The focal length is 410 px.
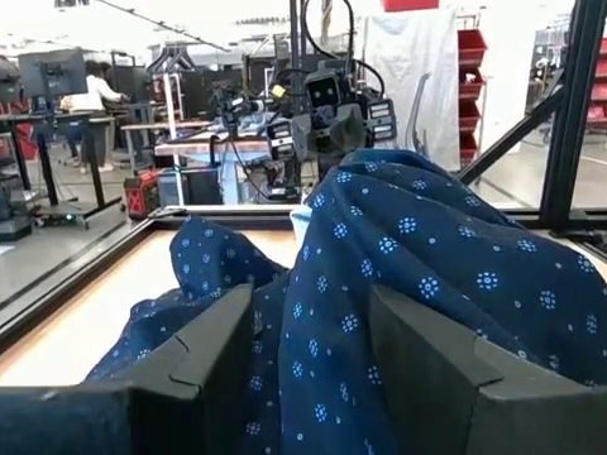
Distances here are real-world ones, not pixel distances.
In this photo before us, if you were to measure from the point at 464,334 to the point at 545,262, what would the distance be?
0.186 feet

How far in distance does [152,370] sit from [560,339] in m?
0.107

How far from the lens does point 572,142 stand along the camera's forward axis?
70.4 centimetres

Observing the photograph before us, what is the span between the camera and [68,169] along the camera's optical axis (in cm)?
439.7

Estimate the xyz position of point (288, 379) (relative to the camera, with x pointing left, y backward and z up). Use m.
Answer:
(0.004, -0.112, -0.042)

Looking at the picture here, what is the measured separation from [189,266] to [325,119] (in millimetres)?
405

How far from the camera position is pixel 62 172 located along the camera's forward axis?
4.357 metres

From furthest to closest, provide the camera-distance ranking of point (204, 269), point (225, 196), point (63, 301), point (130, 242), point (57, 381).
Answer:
1. point (225, 196)
2. point (130, 242)
3. point (63, 301)
4. point (57, 381)
5. point (204, 269)

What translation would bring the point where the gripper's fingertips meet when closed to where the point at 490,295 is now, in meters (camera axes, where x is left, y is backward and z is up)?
(-0.047, -0.002, 0.002)

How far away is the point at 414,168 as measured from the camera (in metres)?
0.138

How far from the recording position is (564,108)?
0.694 metres

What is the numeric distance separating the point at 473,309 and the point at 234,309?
5.8 cm

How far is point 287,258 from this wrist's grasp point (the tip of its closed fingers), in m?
0.532

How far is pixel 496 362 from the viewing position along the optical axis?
0.219 feet

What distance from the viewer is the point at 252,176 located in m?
2.664

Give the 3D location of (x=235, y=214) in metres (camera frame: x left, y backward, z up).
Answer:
(0.142, -0.846, 0.027)

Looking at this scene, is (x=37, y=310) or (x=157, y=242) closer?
(x=37, y=310)

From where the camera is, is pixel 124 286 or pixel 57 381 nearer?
pixel 57 381

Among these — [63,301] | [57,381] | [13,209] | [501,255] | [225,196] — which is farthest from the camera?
[13,209]

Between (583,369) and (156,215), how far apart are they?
81.1 cm

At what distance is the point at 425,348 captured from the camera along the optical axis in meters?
0.074

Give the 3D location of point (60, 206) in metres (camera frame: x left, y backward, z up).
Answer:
(2.382, -3.825, 0.204)

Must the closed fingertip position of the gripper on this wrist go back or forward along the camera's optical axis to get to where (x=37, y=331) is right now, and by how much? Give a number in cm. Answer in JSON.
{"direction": "forward", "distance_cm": 33.8}

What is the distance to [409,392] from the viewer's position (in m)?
0.083

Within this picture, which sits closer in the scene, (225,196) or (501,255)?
(501,255)

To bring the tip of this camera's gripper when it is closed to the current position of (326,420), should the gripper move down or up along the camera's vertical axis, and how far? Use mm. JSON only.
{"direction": "down", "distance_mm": 29}
